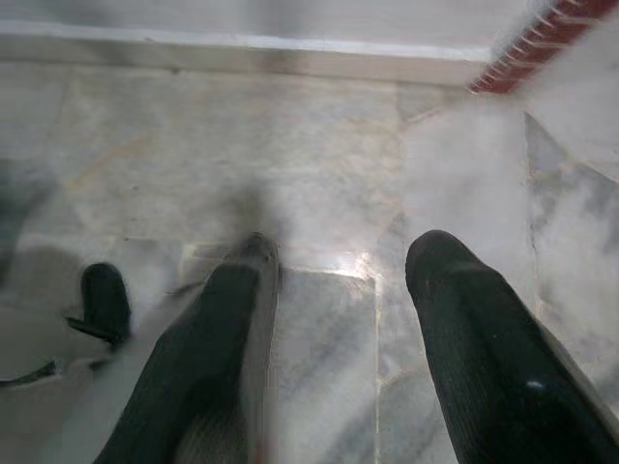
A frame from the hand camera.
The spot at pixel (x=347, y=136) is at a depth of 67 centimeters.
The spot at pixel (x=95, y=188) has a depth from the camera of 67 centimeters.
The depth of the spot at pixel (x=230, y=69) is 66 centimeters.
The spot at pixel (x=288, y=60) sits 62 centimeters from the camera.
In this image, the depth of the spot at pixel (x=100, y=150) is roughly 67 centimeters.
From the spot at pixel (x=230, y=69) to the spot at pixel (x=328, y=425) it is 61 centimeters.
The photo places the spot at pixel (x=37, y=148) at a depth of 67 centimeters.
